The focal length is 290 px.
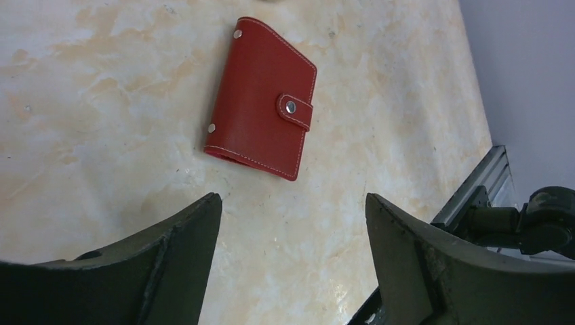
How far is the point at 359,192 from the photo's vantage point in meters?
0.30

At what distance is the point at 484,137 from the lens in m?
0.60

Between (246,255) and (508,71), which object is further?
(508,71)

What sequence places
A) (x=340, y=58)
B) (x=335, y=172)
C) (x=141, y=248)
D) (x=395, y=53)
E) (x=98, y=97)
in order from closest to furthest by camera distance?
(x=141, y=248), (x=98, y=97), (x=335, y=172), (x=340, y=58), (x=395, y=53)

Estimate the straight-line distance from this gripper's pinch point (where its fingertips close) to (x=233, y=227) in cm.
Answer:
7.5

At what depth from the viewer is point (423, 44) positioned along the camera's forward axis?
1.475 feet

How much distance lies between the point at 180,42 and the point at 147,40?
2.1 cm

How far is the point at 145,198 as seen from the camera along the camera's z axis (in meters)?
0.17

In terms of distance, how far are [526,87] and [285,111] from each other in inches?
25.70

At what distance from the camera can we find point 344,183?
29.0 centimetres

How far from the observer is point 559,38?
0.56 meters

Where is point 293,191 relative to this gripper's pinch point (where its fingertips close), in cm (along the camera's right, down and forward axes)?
(0.1, 0.5, 9.6)

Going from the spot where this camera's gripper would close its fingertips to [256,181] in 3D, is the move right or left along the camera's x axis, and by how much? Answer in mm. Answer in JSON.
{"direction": "left", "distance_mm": 27}

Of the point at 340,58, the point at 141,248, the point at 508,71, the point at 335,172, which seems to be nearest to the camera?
the point at 141,248

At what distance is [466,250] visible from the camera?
79mm

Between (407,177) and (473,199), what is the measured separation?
0.660ft

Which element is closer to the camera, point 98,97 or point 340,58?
point 98,97

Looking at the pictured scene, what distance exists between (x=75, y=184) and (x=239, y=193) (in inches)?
3.82

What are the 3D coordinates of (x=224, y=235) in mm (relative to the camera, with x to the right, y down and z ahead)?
(-46, 50, 201)

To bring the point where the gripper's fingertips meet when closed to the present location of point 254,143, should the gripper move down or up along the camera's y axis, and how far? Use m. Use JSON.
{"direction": "up", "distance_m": 0.032}

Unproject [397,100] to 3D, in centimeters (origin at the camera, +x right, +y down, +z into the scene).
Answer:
(13.6, -8.0, 37.8)

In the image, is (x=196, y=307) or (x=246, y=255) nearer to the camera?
(x=196, y=307)

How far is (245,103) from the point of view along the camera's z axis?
0.20m

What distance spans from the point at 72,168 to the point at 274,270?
14.9 centimetres

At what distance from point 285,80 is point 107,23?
0.12 m

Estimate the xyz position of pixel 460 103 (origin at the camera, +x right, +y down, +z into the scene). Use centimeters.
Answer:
(30.7, -10.7, 52.9)

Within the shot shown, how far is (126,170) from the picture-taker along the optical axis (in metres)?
0.17
